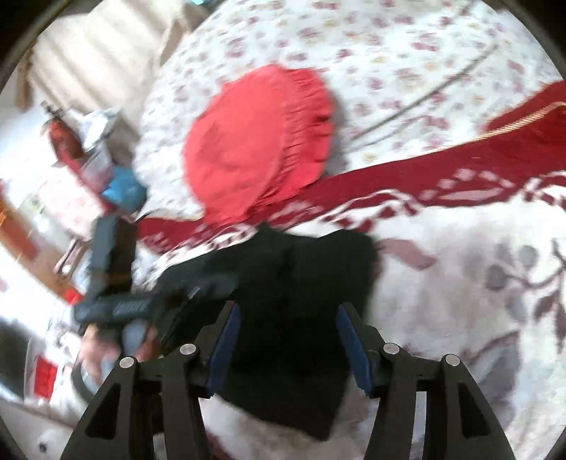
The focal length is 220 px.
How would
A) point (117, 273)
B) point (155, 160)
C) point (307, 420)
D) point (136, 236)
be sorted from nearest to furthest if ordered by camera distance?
point (307, 420) → point (117, 273) → point (136, 236) → point (155, 160)

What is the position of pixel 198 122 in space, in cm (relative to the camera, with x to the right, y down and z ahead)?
(-20.8, -31.1, 43.1)

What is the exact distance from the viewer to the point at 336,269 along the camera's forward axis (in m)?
0.191

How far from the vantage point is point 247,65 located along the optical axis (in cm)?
37.2

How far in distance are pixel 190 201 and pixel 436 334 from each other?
0.740m

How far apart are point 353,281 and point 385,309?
0.037m

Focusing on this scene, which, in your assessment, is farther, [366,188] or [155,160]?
[155,160]

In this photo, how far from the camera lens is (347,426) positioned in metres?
0.122

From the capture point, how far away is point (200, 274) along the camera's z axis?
0.309 m

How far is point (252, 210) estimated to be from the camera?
41.0cm

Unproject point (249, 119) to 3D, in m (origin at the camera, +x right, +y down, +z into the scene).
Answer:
(-0.065, -0.241, 0.343)

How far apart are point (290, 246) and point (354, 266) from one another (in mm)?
78

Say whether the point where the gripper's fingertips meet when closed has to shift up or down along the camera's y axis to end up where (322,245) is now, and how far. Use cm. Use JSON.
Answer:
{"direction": "up", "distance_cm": 4.2}

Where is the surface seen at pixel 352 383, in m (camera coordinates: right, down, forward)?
(0.053, 0.102, 0.141)

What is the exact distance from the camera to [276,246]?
25.1cm

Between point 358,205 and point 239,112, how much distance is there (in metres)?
0.285

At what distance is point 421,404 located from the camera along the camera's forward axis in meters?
0.103

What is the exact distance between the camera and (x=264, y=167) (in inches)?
14.48

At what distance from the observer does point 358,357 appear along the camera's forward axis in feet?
0.262

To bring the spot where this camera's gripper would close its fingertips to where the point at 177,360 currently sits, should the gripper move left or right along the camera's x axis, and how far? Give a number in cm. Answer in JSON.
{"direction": "left", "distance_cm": 4.1}

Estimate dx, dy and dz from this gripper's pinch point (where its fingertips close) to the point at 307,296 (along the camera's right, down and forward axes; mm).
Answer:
(20, 4, 62)

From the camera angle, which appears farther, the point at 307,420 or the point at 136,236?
the point at 136,236

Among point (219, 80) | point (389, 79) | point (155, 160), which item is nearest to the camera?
point (389, 79)

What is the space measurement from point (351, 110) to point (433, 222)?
0.278m

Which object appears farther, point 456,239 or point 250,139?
point 250,139

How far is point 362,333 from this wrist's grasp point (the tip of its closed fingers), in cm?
5.4

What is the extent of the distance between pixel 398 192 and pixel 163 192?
858 mm
